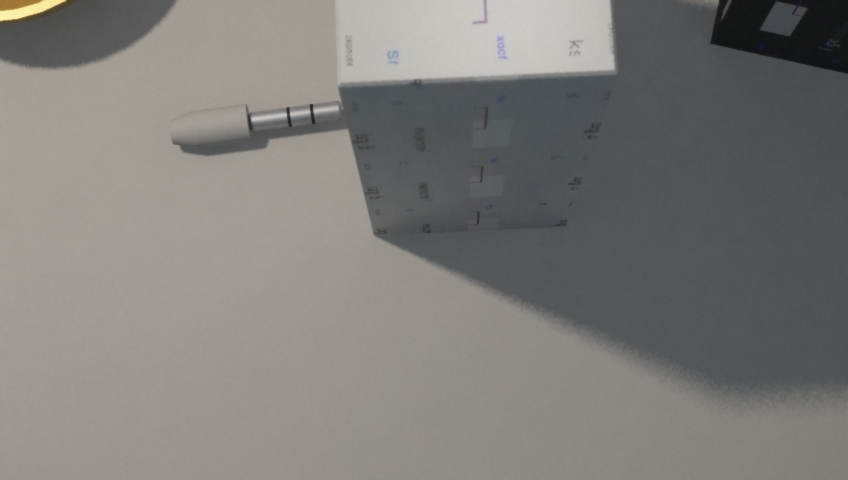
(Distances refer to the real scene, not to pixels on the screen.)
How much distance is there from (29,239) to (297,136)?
0.301ft

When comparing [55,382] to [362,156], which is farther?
[55,382]

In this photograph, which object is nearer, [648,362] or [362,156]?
[362,156]

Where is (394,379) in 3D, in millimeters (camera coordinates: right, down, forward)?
(-9, 44, 506)

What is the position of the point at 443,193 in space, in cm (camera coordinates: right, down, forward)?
(0.6, -1.3, 45.9)

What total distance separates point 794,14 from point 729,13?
0.068 ft

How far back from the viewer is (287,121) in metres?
0.514

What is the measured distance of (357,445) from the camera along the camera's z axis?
50.2 cm

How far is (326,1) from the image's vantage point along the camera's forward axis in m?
0.530

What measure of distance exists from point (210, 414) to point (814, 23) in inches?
8.67

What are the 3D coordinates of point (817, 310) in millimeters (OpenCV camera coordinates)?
(124, 22, 508)

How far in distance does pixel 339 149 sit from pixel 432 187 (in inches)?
3.03

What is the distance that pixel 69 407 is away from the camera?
50.6 cm

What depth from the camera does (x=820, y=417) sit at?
50.2 centimetres

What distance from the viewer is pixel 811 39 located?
1.639ft

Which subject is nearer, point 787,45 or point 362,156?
point 362,156

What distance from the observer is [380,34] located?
1.159ft

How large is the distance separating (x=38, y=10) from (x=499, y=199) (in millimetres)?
155

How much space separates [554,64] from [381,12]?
0.130 ft

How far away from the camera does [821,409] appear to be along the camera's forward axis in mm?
502

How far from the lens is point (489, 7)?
35.4 cm
